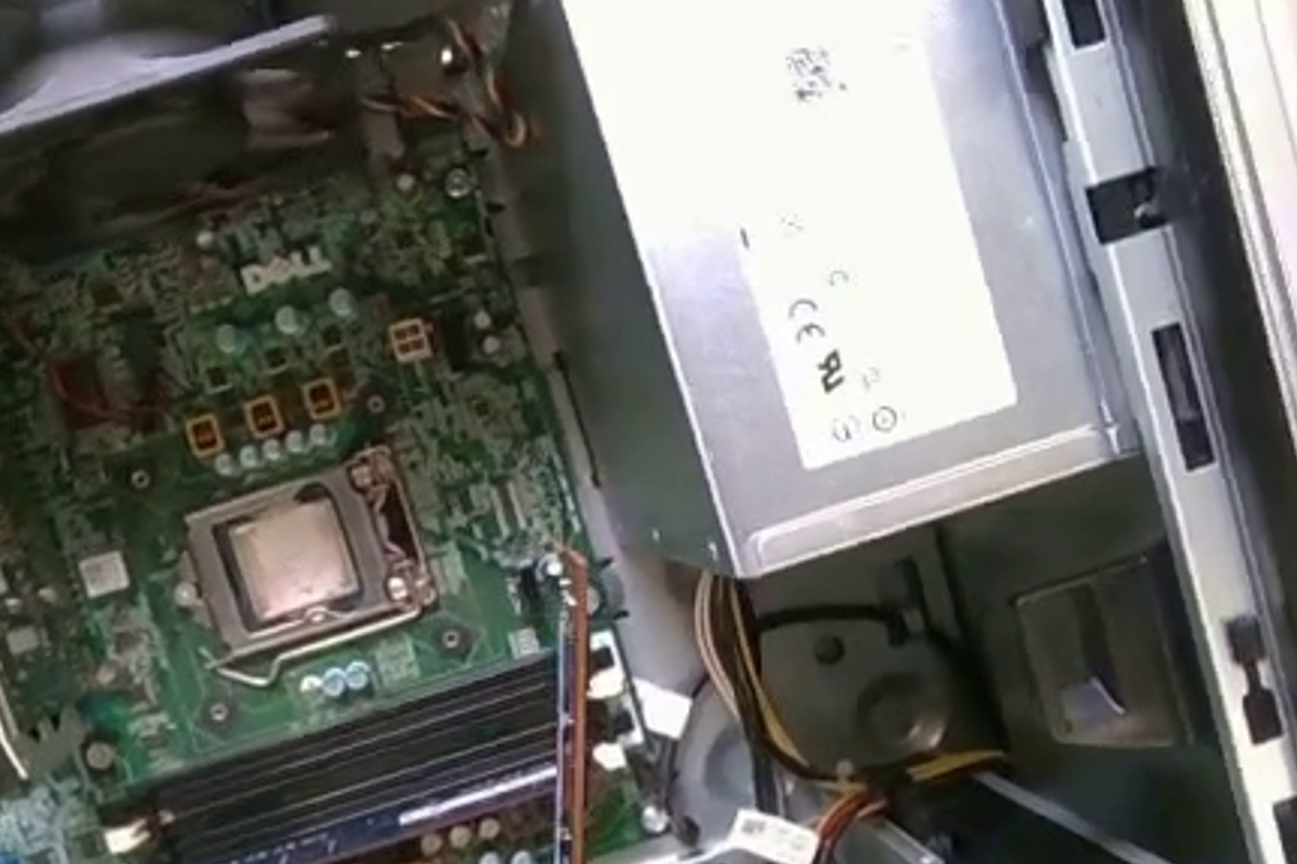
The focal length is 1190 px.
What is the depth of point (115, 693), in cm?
36.7
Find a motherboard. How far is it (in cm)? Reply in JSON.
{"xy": [154, 543], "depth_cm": 36.4}
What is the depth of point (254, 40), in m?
0.215
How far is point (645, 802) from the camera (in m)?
0.375
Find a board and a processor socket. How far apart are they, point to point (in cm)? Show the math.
Board: at (46, 395), depth: about 35.9 cm
Processor socket: at (314, 558), depth: about 36.0 cm
Difference across the image: about 9.5 cm
Depth difference = 36.0 - 35.9 = 0.1 cm
Straight-line distance = sqrt(difference across the image^2 + depth difference^2) = sqrt(9.5^2 + 0.1^2) = 9.5 cm
